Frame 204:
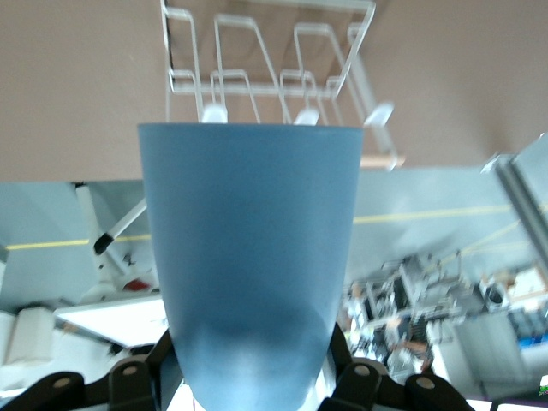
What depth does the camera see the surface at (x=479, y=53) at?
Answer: approximately 465 millimetres
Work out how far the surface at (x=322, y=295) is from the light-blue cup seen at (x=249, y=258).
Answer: approximately 30 millimetres
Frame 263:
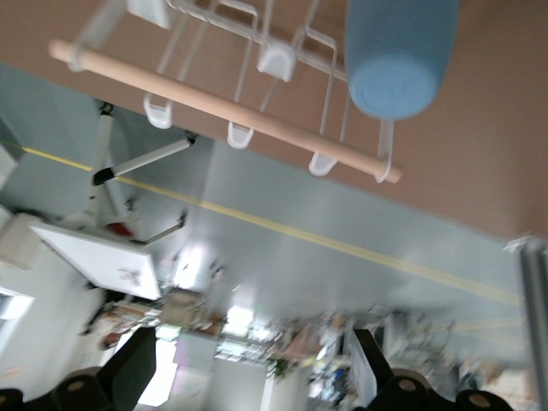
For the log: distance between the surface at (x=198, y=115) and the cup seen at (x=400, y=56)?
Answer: approximately 368 millimetres
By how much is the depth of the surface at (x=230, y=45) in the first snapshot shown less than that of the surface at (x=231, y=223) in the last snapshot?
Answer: 2486 millimetres
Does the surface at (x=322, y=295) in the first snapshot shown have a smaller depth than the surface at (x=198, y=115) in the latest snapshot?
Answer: yes
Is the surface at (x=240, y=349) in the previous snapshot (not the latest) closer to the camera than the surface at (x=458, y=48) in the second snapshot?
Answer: yes
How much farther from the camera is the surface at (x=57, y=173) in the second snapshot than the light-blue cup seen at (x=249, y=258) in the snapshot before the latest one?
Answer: 2737 millimetres
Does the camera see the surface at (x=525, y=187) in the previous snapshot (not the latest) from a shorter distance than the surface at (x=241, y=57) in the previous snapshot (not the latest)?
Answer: no
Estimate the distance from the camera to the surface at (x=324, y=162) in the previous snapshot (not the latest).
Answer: approximately 90 millimetres
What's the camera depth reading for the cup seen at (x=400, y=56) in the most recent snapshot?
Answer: approximately 188 millimetres
